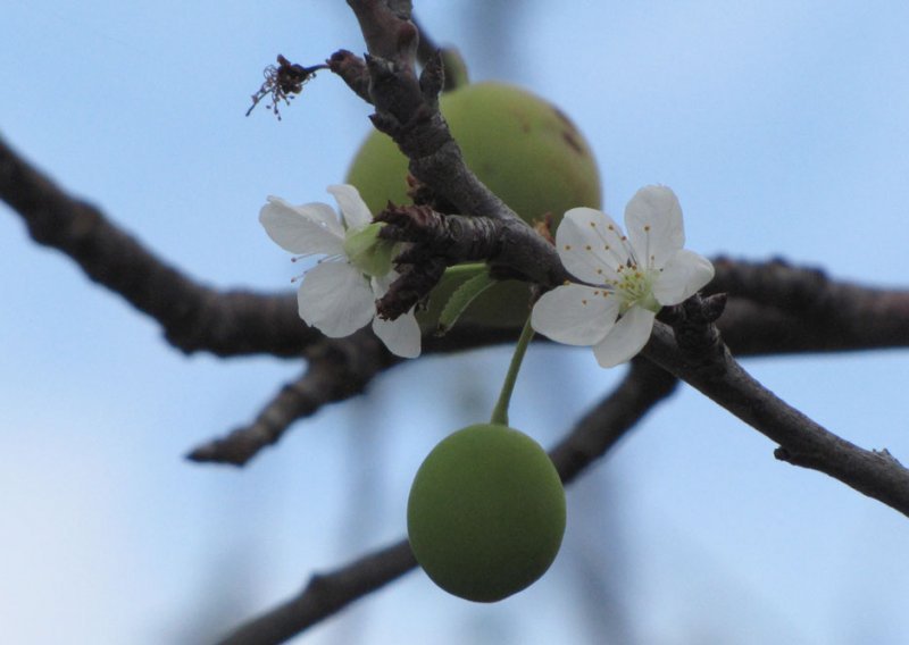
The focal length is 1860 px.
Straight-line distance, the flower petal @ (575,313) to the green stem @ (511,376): 2.0 centimeters.
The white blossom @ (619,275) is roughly 2.2 centimeters across.
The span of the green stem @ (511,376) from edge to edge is 0.2 centimeters.
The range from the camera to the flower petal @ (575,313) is 23.1 centimeters.
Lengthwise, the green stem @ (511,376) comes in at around 1.5 centimeters.
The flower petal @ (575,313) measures 0.7 centimeters across.
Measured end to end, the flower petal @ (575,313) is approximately 1.1 centimeters.
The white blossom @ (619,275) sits 23.3 centimeters from the camera.
